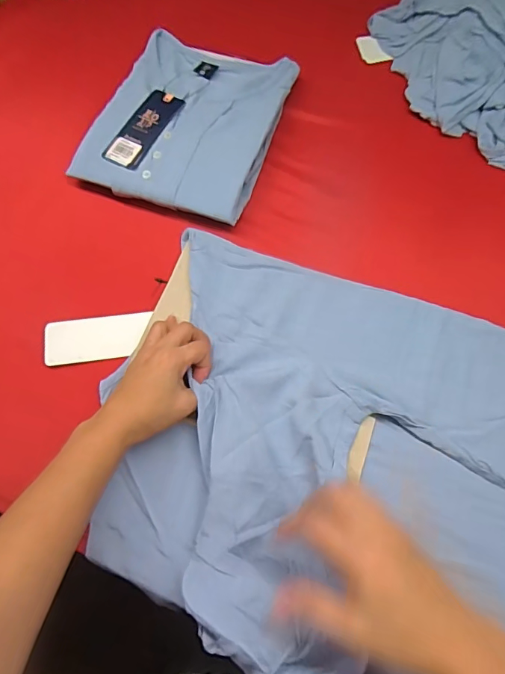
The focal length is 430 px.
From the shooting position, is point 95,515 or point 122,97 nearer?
point 95,515

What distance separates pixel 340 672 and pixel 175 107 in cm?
59.9

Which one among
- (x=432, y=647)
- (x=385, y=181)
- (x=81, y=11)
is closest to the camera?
(x=432, y=647)

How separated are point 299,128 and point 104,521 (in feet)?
1.70

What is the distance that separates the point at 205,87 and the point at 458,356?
1.474ft

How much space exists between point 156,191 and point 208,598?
0.41m

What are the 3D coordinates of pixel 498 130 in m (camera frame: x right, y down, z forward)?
(0.302, -0.253, 0.533)

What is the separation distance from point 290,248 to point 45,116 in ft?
1.29

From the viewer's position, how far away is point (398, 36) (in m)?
0.61

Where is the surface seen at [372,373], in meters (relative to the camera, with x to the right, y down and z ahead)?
(0.119, 0.037, 0.431)

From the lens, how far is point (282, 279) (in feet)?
1.56

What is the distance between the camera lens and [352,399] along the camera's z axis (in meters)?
0.42

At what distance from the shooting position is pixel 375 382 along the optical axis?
428mm

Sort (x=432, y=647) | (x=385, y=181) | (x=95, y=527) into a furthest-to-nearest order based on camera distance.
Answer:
(x=385, y=181) > (x=95, y=527) > (x=432, y=647)

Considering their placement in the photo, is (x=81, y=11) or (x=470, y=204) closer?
(x=470, y=204)

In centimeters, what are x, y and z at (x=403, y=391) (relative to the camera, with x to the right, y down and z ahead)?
(14.7, 5.3, 42.2)

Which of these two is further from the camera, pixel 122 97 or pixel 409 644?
pixel 122 97

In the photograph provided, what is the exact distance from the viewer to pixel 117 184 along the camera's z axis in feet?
1.65

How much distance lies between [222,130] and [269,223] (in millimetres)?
133

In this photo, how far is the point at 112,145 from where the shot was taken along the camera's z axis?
1.707ft

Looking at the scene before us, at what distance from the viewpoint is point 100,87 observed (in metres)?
0.63

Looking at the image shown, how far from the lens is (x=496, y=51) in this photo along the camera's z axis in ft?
1.79

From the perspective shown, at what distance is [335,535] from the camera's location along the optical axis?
0.29 metres
